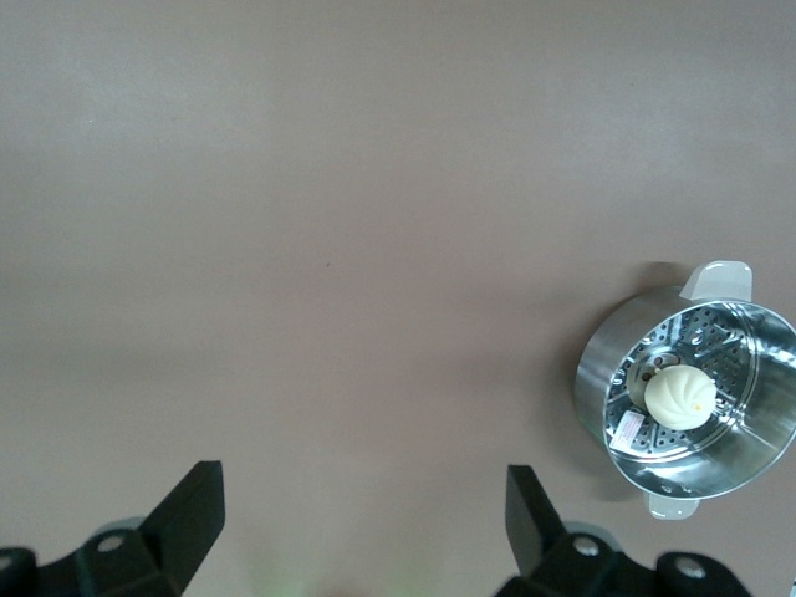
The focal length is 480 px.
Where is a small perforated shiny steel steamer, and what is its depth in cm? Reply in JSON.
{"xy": [736, 450], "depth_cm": 56.7}
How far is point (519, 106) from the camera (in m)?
0.505
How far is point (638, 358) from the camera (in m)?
0.585
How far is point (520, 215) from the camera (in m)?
0.534
